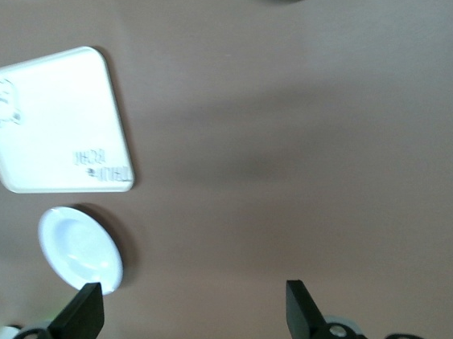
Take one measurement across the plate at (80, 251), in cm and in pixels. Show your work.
Physical span ≈ 22.6 cm
Edges: (43, 214), (117, 287)
Span in pixels = √((117 - 43)² + (287 - 214)²) = 104 px
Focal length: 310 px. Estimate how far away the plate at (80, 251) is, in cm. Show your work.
Depth = focal length · physical span / span in pixels = 310 · 22.6 / 104 = 67.4 cm
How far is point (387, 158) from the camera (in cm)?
41.5
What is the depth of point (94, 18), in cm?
51.3
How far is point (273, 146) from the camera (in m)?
0.470
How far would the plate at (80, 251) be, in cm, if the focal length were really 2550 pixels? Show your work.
Depth = focal length · physical span / span in pixels = 2550 · 22.6 / 104 = 554.1 cm
